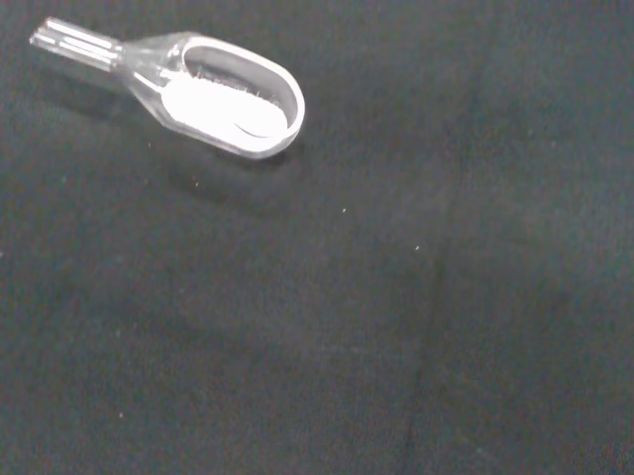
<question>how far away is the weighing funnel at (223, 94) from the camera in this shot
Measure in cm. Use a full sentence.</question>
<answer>The weighing funnel at (223, 94) has a depth from the camera of 22.5 centimeters.</answer>
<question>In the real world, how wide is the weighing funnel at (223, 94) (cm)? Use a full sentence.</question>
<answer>The span of the weighing funnel at (223, 94) from edge to edge is 3.2 centimeters.</answer>
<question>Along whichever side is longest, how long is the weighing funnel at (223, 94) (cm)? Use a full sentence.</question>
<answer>At its longest, the weighing funnel at (223, 94) measures roughly 10.9 centimeters.</answer>
